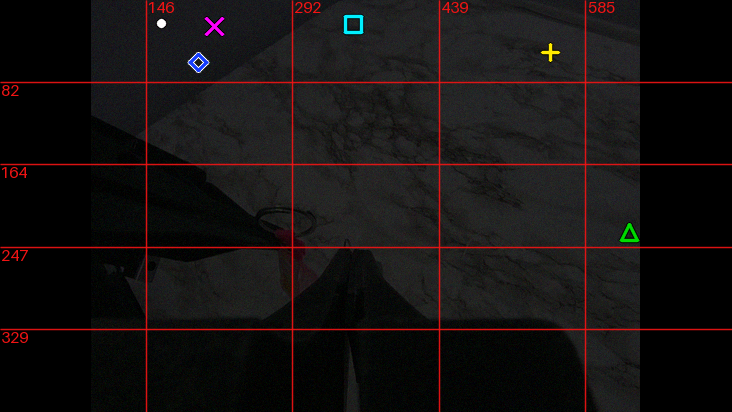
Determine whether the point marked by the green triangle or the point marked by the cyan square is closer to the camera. point marked by the green triangle
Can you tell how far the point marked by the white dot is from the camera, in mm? 580
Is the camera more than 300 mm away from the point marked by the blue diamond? yes
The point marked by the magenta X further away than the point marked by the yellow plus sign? yes
